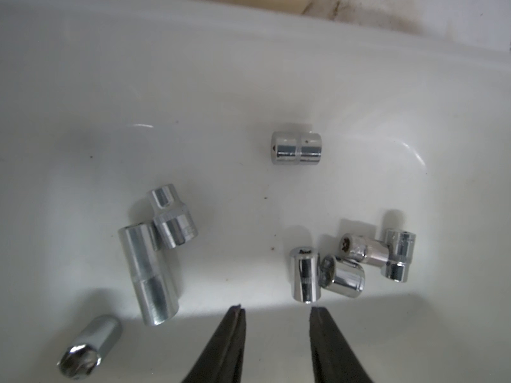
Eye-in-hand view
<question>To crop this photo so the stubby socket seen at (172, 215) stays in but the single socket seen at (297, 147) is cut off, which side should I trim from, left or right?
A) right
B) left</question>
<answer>A)</answer>
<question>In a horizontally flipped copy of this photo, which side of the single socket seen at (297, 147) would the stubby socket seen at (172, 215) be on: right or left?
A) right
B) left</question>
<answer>A)</answer>
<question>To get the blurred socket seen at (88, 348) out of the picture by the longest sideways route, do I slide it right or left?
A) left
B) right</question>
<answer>B)</answer>
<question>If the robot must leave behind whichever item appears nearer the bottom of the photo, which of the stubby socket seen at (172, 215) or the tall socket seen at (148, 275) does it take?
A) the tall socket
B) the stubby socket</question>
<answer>B)</answer>
